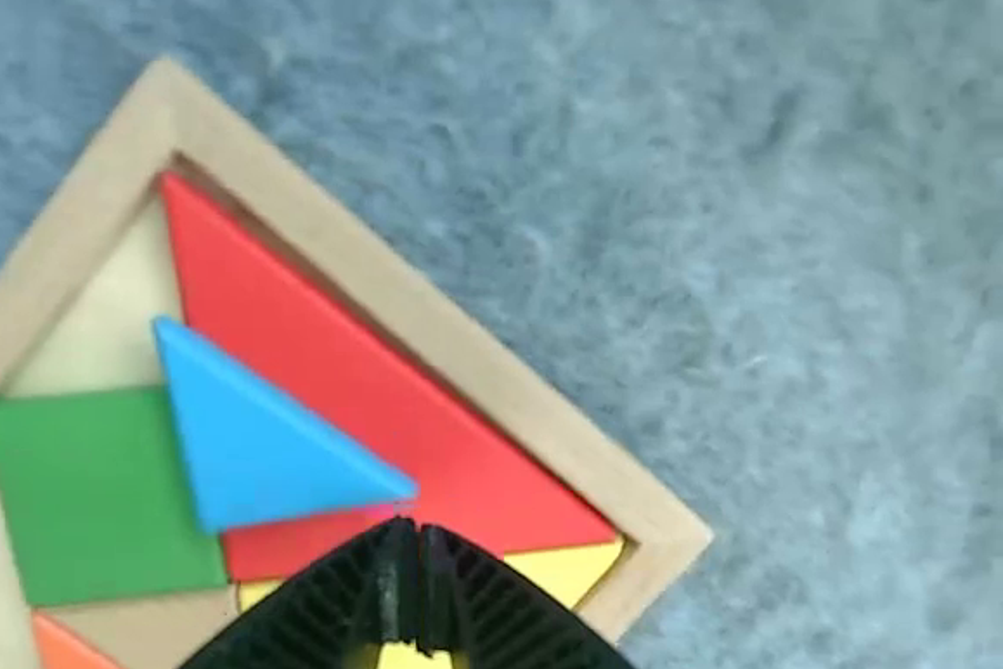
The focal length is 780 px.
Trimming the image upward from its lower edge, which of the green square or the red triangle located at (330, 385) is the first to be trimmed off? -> the green square
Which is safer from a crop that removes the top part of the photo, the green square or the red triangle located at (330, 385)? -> the green square
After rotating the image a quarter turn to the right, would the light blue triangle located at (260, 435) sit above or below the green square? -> below
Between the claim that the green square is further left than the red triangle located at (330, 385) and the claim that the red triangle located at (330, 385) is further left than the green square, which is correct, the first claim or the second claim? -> the first claim
